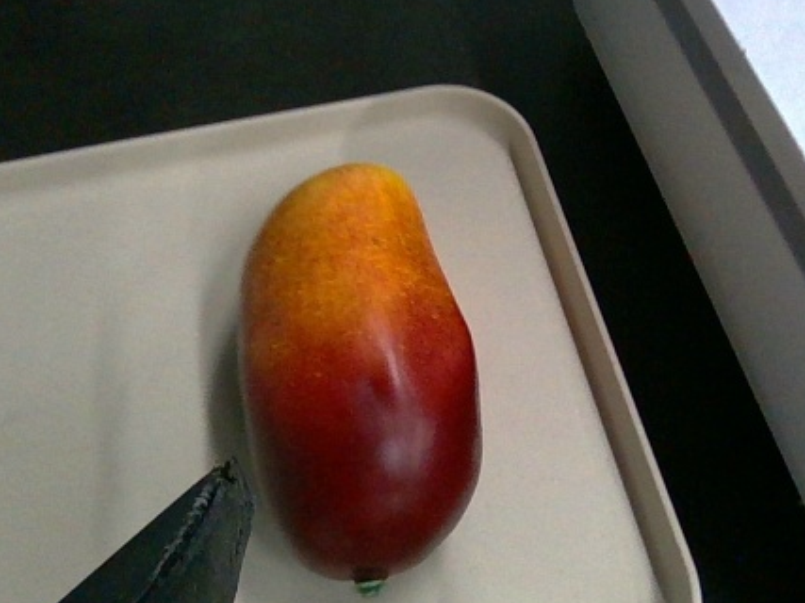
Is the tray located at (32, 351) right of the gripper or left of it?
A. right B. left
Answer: B. left
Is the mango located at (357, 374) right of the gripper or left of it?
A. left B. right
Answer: A. left
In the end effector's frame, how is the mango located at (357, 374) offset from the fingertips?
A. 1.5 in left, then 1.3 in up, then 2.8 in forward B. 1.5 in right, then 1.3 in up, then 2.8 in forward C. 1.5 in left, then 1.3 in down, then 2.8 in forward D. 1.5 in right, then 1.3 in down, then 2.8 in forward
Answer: C. 1.5 in left, then 1.3 in down, then 2.8 in forward
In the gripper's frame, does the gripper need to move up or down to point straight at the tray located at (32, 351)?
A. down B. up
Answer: A. down
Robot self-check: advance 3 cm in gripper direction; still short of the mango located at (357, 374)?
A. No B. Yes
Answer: B. Yes
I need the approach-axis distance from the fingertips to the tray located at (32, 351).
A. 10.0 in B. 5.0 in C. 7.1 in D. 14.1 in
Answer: B. 5.0 in
